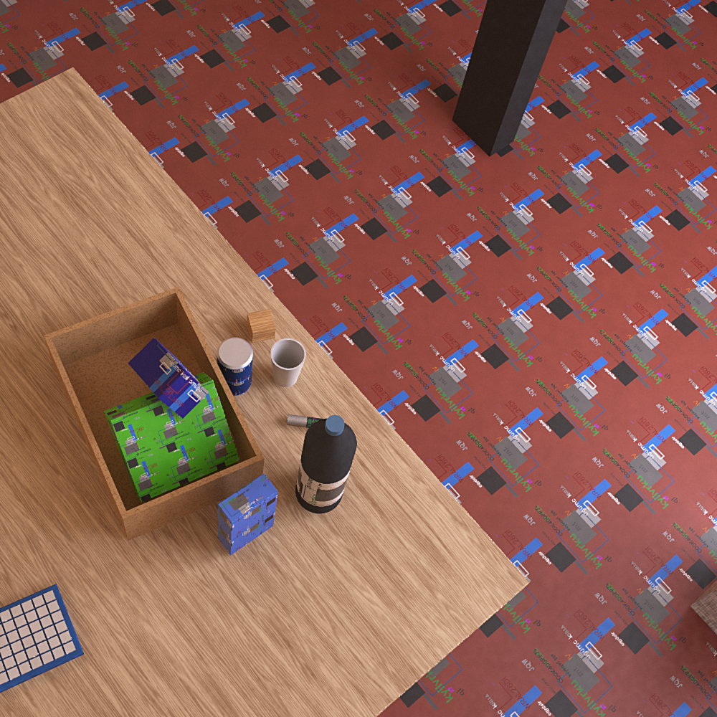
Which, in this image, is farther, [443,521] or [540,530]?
[540,530]

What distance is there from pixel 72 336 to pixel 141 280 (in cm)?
23.3

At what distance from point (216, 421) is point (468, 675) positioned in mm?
978

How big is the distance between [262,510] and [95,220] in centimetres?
76.2

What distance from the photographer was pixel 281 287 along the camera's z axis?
2868 mm

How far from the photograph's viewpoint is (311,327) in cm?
282.3

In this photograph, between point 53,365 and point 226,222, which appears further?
point 226,222

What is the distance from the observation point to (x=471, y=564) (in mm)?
1934

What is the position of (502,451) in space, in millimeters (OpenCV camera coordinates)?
(370, 238, 2722)

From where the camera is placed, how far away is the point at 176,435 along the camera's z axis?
1.863m

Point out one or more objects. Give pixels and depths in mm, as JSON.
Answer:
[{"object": "battery", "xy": [301, 421], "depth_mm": 2003}]

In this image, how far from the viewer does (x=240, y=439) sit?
76.18 inches

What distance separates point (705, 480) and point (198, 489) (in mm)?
1496

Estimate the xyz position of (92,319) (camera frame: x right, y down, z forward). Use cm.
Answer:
(-48.5, -7.1, 193.8)

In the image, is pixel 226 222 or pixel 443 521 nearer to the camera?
pixel 443 521

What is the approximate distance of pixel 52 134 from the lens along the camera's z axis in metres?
2.262

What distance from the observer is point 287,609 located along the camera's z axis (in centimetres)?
185.8

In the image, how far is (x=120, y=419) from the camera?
1818mm
